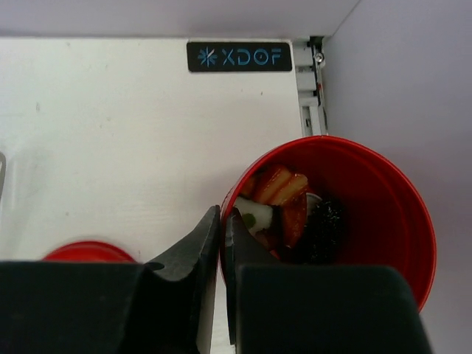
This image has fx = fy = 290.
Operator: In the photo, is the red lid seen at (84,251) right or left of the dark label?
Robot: Left.
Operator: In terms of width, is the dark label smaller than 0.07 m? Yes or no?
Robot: Yes.
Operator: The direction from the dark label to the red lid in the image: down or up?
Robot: Down.
